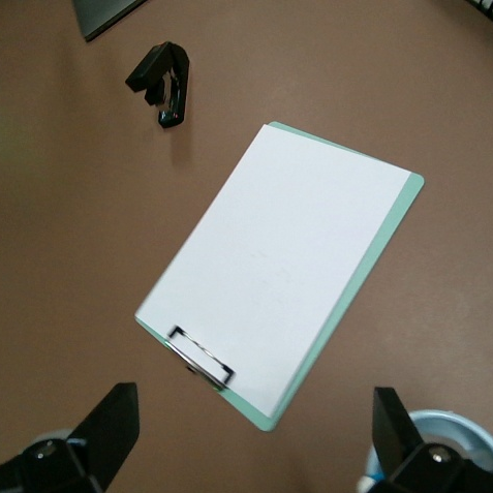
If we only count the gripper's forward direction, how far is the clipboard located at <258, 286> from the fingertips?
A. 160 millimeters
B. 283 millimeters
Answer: B.
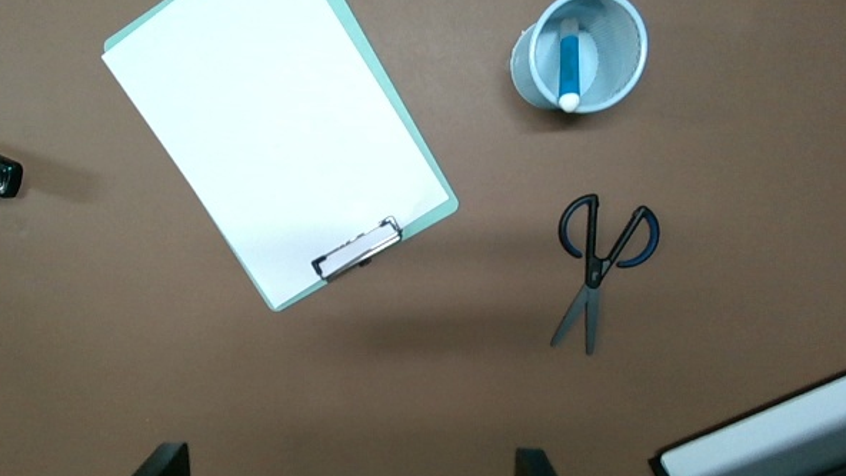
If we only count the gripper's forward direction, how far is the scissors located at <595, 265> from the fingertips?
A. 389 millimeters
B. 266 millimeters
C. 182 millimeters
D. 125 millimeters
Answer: A.
